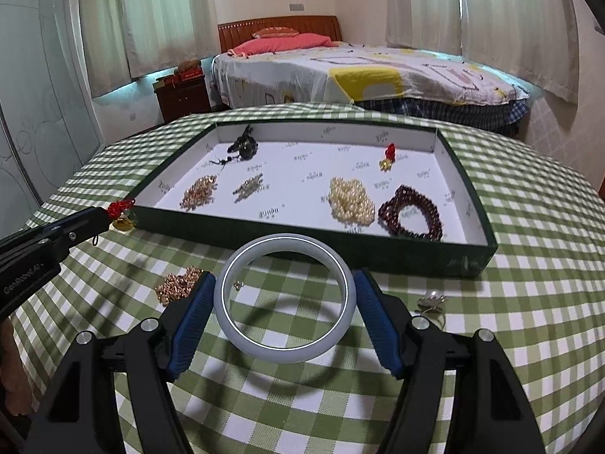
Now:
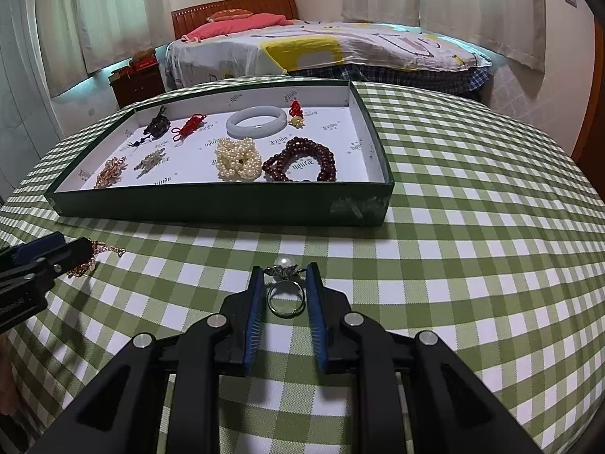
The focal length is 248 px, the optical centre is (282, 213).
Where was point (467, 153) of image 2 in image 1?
[526, 203]
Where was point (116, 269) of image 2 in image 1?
[236, 303]
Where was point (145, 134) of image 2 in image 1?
[231, 153]
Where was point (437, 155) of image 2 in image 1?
[506, 205]
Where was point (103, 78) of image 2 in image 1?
[147, 84]
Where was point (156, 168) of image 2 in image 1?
[256, 194]
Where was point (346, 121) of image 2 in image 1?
[435, 169]
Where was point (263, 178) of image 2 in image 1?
[378, 225]
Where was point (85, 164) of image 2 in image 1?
[166, 176]
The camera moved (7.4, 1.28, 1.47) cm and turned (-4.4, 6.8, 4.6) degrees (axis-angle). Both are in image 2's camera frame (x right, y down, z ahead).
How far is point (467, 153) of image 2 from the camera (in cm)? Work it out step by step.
Match in image 1: (526, 203)
Lens distortion: too large to triangulate
Depth by eye ≈ 20.6 cm
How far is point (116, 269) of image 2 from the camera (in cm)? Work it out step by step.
Match in image 1: (236, 303)
Lens distortion: too large to triangulate
Depth by eye ≈ 14.5 cm
